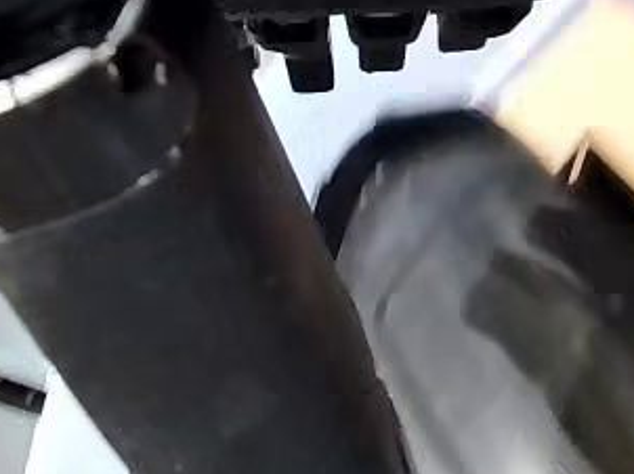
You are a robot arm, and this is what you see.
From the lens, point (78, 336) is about 0.064 m away.
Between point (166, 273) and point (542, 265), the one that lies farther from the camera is point (542, 265).
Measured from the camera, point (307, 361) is 0.072 m away.
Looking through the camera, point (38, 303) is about 0.062 m away.
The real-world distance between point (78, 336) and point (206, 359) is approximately 0.013 m.
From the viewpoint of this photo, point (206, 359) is 0.066 m away.
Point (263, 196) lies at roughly 0.065 m from the camera.
